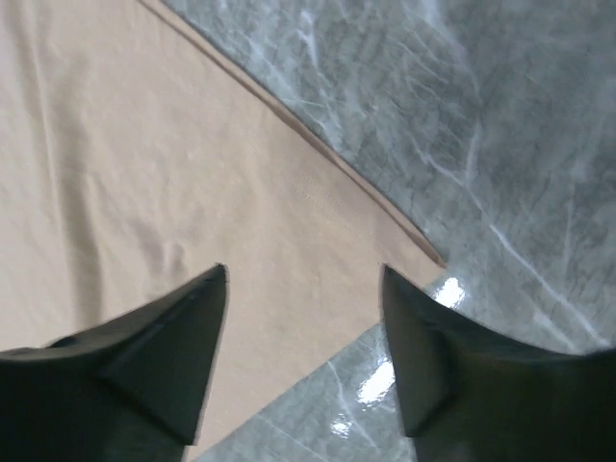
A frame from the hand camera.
what depth is the point at (262, 362) at
Approx. 0.250 meters.
From where the camera stands, is the point at (254, 142) or the point at (185, 385) closer?
The point at (185, 385).
I'd like the distance from the camera to the point at (52, 311).
Approx. 0.313 meters.
So which is further, the point at (158, 243) or the point at (394, 144)?
The point at (158, 243).
What's the distance between the point at (394, 144) and the point at (342, 191)?
Approx. 0.035 meters.
